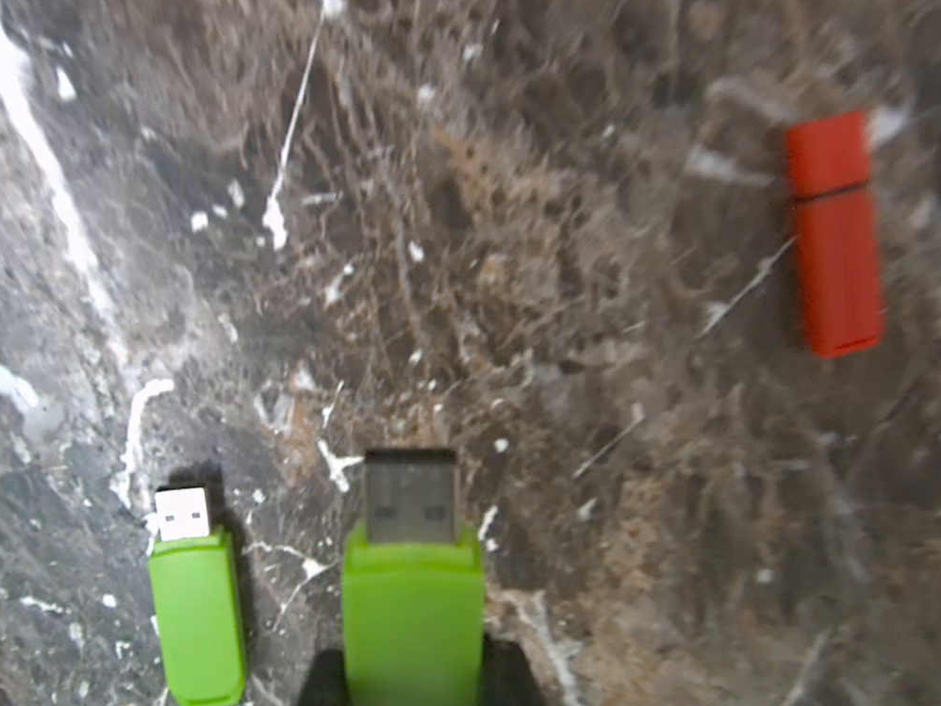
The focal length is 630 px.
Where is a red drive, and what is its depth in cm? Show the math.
Position in the image: (831, 163)
Endpoints: (825, 120), (846, 352)
Span in pixels = sqrt((846 - 825)**2 + (352 - 120)**2) = 233 px
Physical span ~ 5.4 cm
Distance = focal length * physical span / span in pixels = 630 * 5.4 / 233 = 14.6 cm
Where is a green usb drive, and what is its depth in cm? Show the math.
Position in the image: (189, 555)
Endpoints: (154, 604), (236, 593)
Span in pixels = sqrt((236 - 154)**2 + (604 - 593)**2) = 83 px
Physical span ~ 1.9 cm
Distance = focal length * physical span / span in pixels = 630 * 1.9 / 83 = 14.4 cm
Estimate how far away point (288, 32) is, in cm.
14.2
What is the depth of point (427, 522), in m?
0.080
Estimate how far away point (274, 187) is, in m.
0.148
